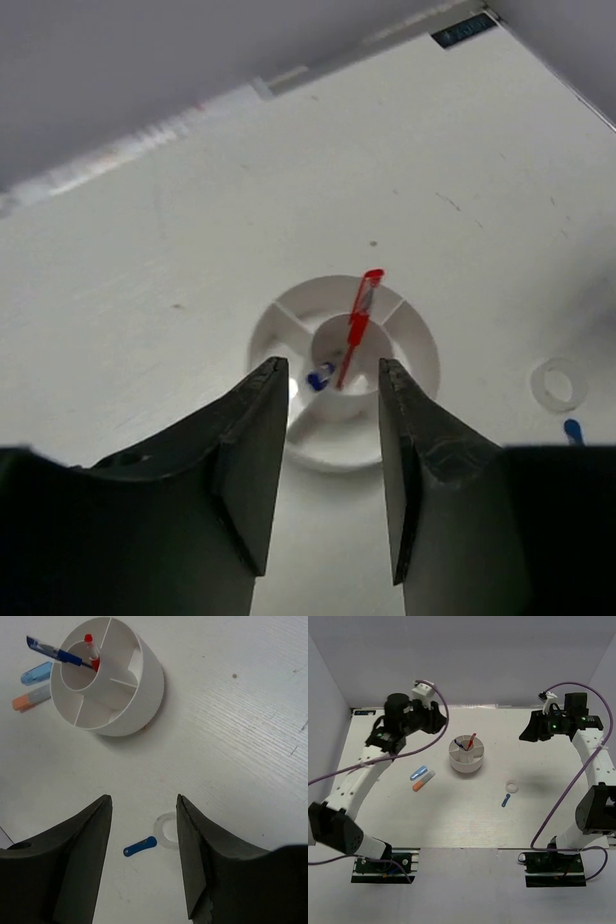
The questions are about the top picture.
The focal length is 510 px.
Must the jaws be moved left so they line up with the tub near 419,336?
no

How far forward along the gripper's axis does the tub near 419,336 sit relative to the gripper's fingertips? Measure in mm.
163 millimeters

